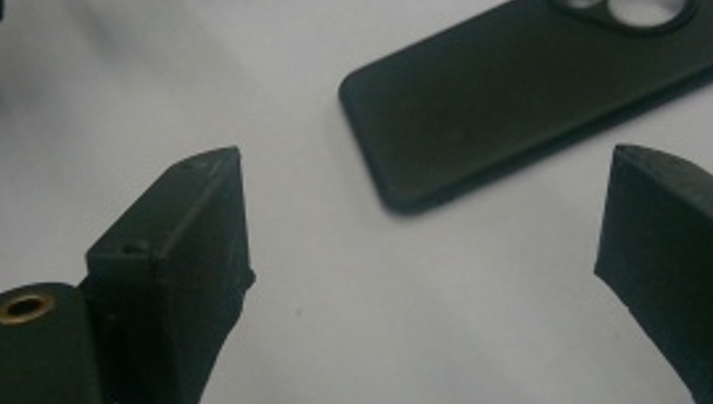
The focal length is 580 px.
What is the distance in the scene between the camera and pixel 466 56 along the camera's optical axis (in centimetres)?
24.6

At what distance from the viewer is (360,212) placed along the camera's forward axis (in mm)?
234

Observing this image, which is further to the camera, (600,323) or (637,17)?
(637,17)

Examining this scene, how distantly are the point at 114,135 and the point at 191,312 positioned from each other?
9.73 inches

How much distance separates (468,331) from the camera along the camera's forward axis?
198 millimetres

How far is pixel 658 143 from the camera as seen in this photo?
21.1 cm

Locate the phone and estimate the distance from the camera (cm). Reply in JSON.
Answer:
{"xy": [553, 62], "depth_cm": 23.1}

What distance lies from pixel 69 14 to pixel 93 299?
0.352m

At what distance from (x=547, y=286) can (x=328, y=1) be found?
19.0cm

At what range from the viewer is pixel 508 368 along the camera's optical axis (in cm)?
18.8

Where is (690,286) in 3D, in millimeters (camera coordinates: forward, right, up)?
(81, 48, -12)

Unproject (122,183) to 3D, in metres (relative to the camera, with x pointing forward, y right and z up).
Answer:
(0.281, -0.112, 0.009)

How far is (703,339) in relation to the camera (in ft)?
0.256

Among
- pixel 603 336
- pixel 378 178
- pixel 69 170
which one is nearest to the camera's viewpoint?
pixel 603 336

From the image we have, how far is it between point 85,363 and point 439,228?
17.0 centimetres

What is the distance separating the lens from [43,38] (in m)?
0.361

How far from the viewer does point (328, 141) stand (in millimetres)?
257

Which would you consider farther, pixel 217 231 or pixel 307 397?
pixel 307 397
